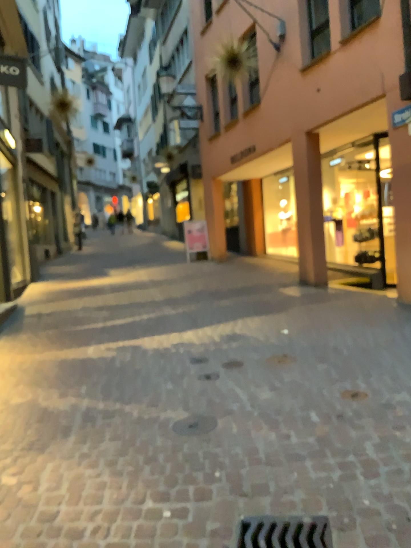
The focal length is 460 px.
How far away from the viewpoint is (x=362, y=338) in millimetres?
4387

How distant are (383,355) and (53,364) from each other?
2.93 meters

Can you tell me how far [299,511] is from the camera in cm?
201

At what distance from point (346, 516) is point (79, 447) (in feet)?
4.93

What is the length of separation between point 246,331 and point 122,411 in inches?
81.4

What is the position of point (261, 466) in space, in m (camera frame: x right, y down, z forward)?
(0.29, 1.02, 2.38)

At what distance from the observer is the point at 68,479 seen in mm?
2342

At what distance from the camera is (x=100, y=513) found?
207 cm

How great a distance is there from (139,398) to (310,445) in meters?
1.33

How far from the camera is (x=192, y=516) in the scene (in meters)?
2.03

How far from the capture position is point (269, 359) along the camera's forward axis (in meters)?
4.07

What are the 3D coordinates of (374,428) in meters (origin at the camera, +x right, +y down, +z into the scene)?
(0.99, 0.93, 2.68)

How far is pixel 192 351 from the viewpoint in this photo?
444 cm

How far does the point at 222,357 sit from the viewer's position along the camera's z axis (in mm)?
4195

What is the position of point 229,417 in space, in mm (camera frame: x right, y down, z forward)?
(157, 960, 2971)

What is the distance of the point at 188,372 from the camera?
12.6 feet
